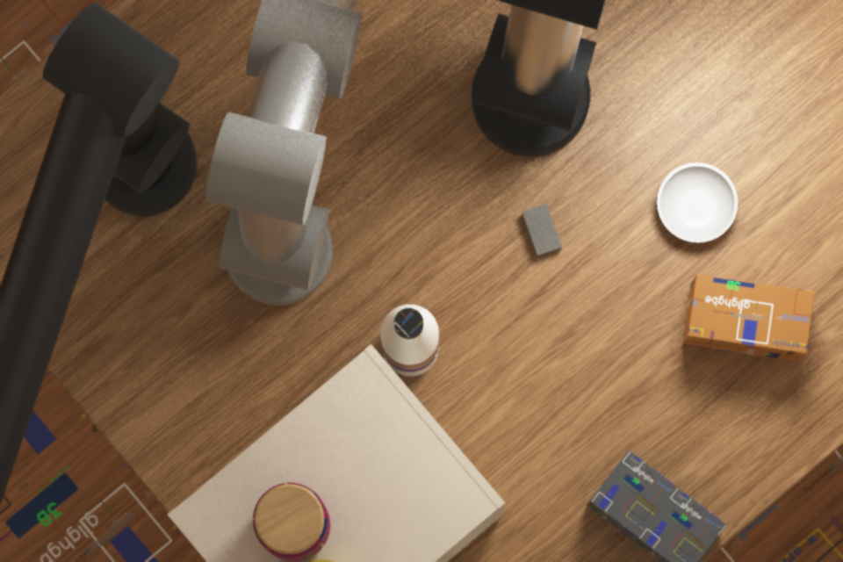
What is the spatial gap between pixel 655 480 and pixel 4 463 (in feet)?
2.310

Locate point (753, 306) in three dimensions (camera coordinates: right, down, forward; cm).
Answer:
(34.9, 2.6, 331.8)

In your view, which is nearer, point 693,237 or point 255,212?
point 255,212

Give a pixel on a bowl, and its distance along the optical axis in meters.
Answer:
(697, 202), 3.407 meters

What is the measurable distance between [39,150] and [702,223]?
72.2 centimetres

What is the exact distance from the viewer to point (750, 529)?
13.315ft

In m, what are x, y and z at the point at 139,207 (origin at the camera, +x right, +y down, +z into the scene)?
(-0.302, -0.078, 3.378)

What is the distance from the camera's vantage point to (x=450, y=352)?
11.125 ft

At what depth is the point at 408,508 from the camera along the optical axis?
10.250 ft

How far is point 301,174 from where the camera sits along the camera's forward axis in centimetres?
298.1

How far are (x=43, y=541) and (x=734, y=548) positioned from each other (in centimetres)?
88.7

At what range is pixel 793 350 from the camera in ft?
10.865

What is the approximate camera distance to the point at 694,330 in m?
3.315

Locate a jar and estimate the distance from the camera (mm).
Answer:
(291, 522), 3008 mm

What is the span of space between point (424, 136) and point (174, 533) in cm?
86.1

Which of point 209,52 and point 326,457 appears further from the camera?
point 209,52

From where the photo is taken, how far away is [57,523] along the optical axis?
406.3cm

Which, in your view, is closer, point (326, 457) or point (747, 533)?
point (326, 457)

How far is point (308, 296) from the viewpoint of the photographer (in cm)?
339.5
